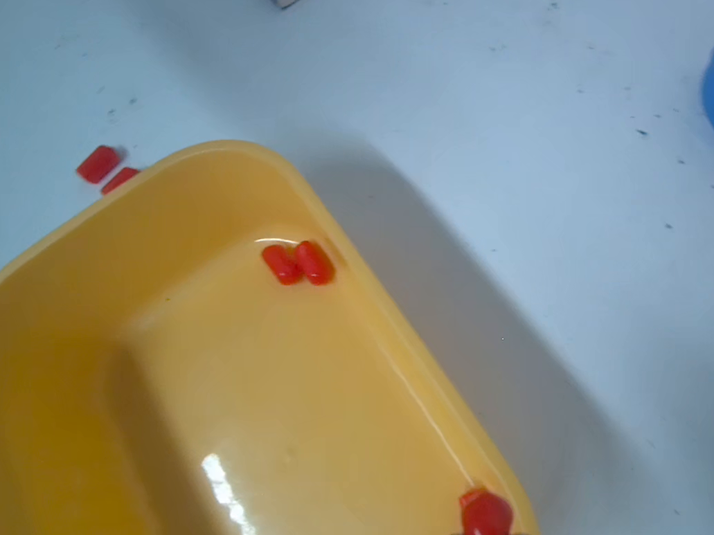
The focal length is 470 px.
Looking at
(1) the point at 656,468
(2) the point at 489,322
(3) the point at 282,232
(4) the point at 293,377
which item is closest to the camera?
(1) the point at 656,468

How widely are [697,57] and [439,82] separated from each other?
16.2cm

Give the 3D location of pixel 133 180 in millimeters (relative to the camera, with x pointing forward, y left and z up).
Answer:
(247, 96, 36)

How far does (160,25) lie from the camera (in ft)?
1.266

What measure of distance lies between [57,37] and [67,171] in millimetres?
113

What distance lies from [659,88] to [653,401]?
6.99 inches

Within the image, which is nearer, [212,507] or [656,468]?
[656,468]

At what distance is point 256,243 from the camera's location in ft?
0.955

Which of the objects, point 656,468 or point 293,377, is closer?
point 656,468

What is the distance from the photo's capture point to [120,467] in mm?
261

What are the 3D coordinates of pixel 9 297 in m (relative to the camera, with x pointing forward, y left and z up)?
(0.245, 0.143, -0.013)

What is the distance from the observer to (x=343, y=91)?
1.044 feet

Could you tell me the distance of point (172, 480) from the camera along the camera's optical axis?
0.254 m

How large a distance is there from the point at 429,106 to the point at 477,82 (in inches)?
1.34

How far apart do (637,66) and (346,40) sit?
0.191 meters

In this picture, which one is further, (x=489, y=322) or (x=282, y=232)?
(x=282, y=232)

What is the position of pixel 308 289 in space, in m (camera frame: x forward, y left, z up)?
(0.270, 0.023, -0.012)

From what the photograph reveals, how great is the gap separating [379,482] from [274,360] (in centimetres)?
8.2

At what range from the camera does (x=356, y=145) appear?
0.299m

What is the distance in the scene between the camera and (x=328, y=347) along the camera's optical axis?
254 mm

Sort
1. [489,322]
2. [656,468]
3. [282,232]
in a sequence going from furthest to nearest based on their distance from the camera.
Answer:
[282,232] → [489,322] → [656,468]

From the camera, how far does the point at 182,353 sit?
278 millimetres

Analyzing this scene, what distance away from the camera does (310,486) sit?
0.757 feet
